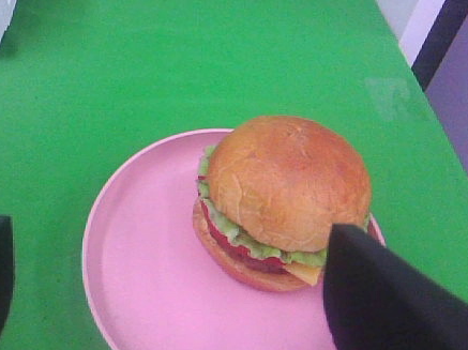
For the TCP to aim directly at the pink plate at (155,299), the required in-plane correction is 1.0 centimeters to the left and 17.1 centimeters down.
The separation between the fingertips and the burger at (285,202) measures 21.2 centimeters.
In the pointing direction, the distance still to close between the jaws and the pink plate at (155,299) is 19.4 centimeters.
